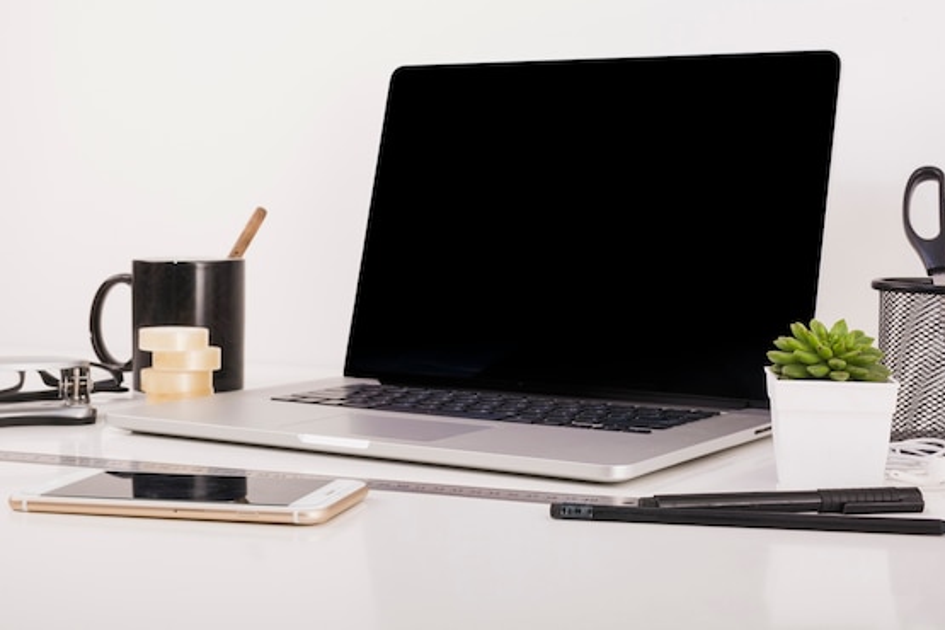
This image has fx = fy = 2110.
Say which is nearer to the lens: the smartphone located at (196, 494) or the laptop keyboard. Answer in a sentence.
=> Depth-wise, of the smartphone located at (196, 494) and the laptop keyboard, the nearer is the smartphone.
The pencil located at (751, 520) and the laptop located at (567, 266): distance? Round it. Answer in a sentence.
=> As the crow flies, the pencil located at (751, 520) to the laptop located at (567, 266) is 35 cm.
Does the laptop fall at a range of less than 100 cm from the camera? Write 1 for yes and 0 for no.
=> 0
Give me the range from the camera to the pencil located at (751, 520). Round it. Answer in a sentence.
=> The z-distance from the camera to the pencil located at (751, 520) is 94 cm.
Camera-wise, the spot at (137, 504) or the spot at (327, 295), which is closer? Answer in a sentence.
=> Of the spot at (137, 504) and the spot at (327, 295), the camera is closer to the spot at (137, 504).
